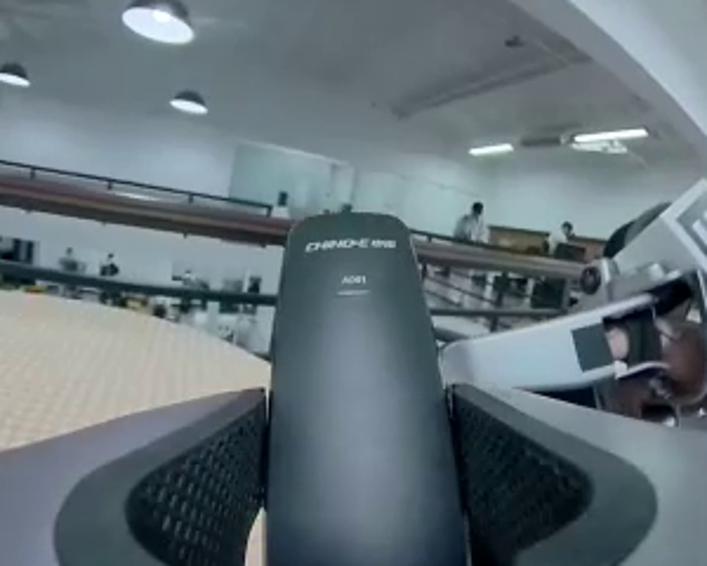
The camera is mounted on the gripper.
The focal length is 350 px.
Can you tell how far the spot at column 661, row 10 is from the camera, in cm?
~138.4 centimeters.
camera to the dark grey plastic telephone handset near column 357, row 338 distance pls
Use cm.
~10.5 centimeters.
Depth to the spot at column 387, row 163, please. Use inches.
~237.9 inches.
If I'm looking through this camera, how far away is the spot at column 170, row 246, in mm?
~6055 millimeters.
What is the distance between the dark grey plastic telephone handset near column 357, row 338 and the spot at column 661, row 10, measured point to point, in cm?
~286.5 centimeters.
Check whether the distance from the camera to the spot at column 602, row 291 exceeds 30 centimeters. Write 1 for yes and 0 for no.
0
